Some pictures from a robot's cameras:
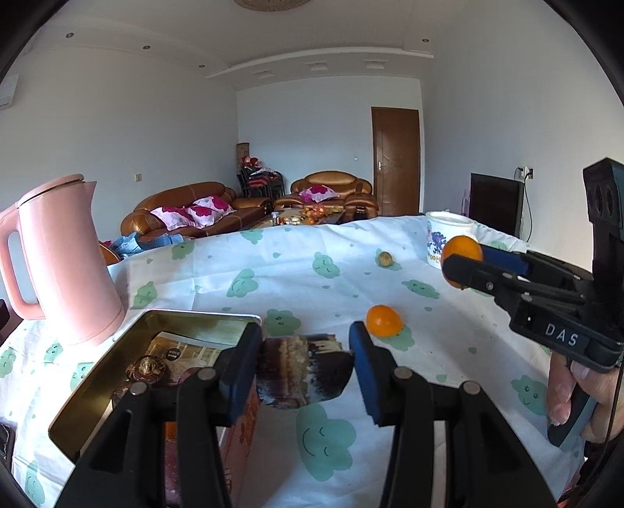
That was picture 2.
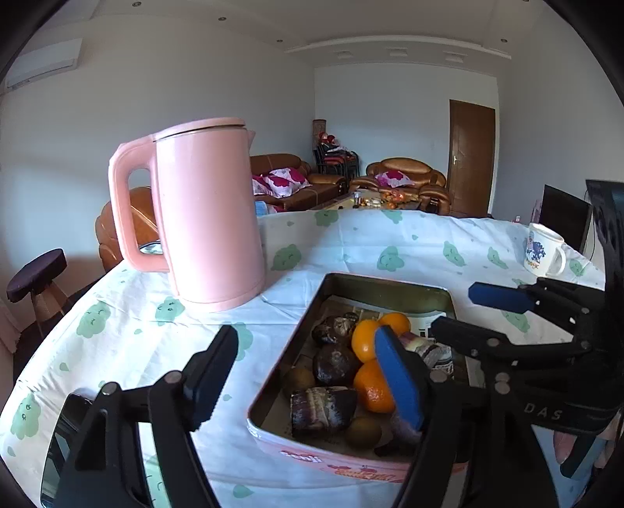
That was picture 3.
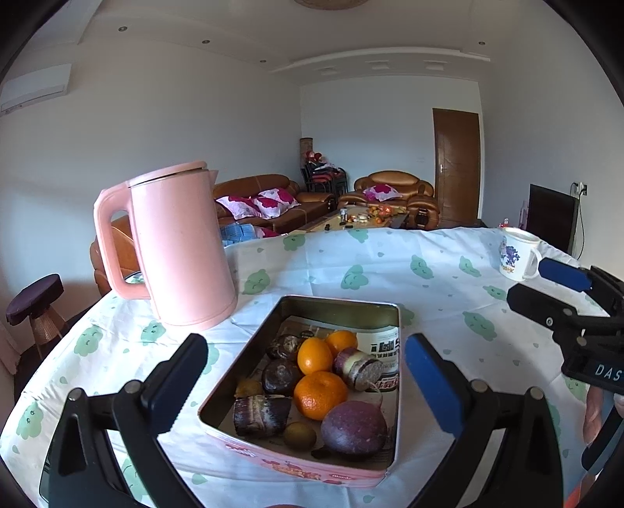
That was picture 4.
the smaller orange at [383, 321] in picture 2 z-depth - 0.239 m
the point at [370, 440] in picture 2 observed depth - 0.138 m
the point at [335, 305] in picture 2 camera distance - 0.315 m
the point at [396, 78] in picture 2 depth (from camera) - 3.120 m
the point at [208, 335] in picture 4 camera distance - 0.300 m
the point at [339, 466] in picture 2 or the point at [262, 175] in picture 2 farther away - The point at [262, 175] in picture 2
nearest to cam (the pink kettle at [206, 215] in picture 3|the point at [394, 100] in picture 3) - The pink kettle at [206, 215] in picture 3
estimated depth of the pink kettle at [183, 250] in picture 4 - 0.277 m
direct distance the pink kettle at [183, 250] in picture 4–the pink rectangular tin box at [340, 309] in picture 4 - 0.212 m
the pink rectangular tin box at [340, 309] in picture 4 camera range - 0.293 m
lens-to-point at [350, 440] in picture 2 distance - 0.140 m
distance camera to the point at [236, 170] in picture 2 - 4.252 m
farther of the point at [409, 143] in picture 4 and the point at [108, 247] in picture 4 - The point at [409, 143] in picture 4
